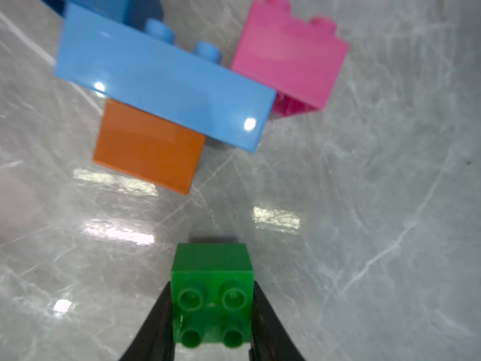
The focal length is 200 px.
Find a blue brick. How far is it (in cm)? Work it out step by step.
Location: (173, 83)
Endpoints: (63, 32), (269, 112)
Apparent span = √((269 - 63)² + (112 - 32)²) = 221 px
Physical span ≈ 6.3 cm
Distance from the camera = focal length × physical span / apparent span = 200 × 6.3 / 221 = 5.7 cm
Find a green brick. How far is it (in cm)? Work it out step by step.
Location: (211, 272)
Endpoints: (171, 295), (252, 295)
Apparent span = 252 - 171 = 81 px
Physical span ≈ 3.1 cm
Distance from the camera = focal length × physical span / apparent span = 200 × 3.1 / 81 = 7.7 cm
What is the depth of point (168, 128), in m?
0.063
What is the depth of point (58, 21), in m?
0.084
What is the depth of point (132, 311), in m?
0.108
